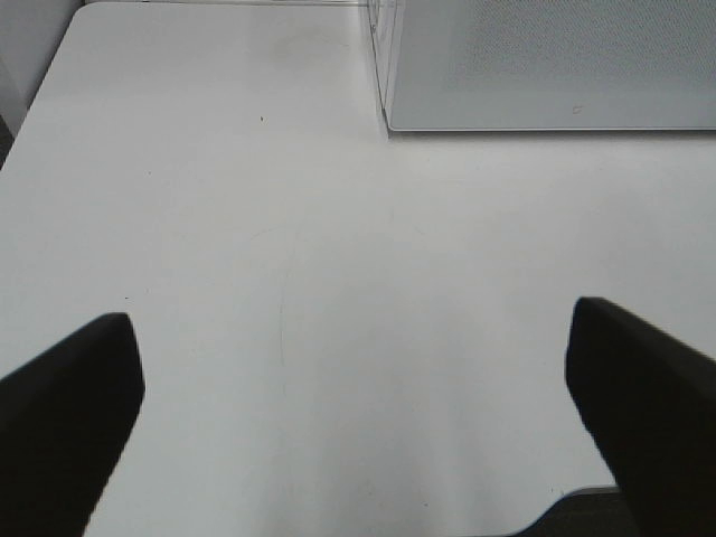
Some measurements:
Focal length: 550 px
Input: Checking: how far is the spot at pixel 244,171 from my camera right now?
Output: About 0.502 meters
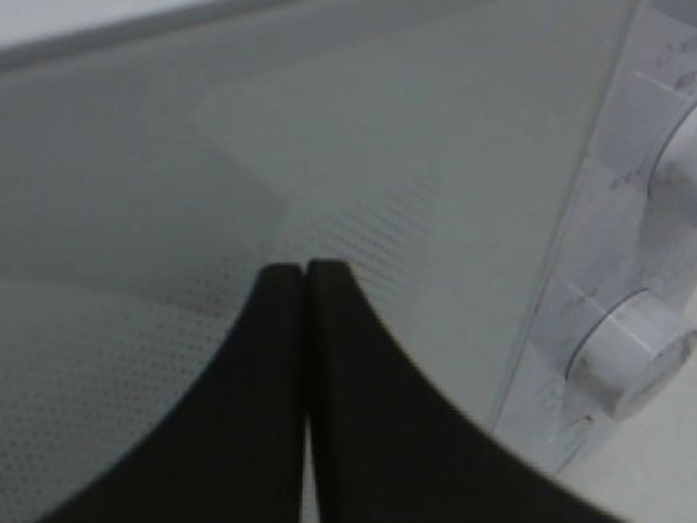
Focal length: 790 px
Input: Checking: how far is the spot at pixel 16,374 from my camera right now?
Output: About 0.104 meters
